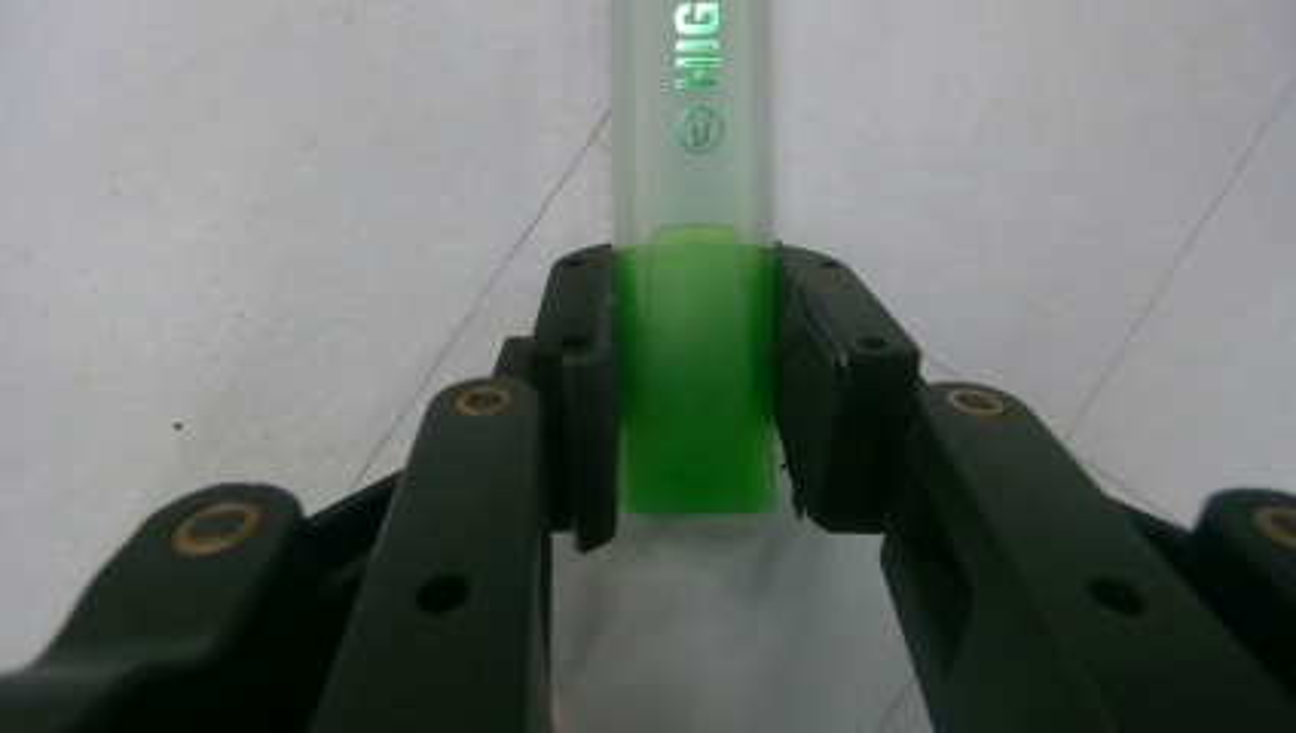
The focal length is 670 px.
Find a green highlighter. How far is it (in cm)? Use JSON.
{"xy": [695, 236], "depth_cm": 9.1}
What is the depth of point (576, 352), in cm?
7.9
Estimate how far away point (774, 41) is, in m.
0.111
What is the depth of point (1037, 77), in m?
0.110
